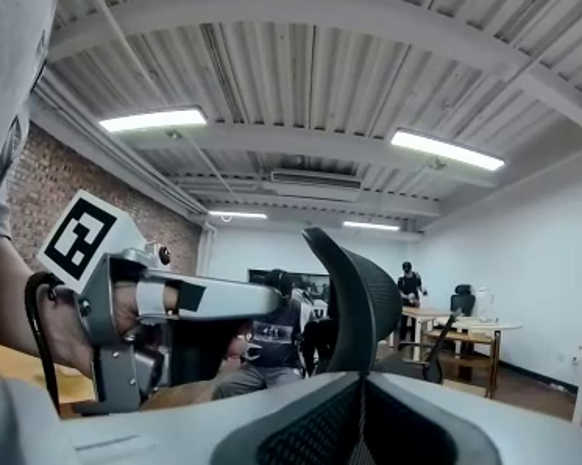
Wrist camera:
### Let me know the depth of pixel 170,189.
Around 4.19 m.

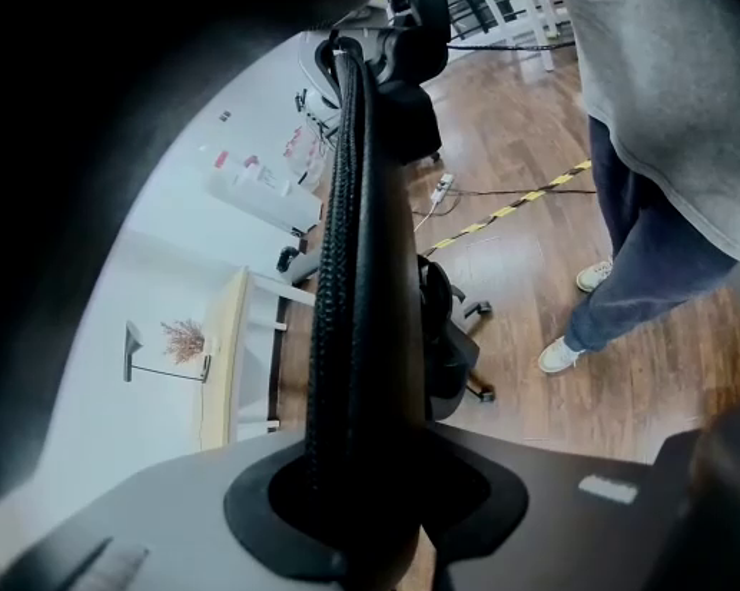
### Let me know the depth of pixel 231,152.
Around 1.53 m.

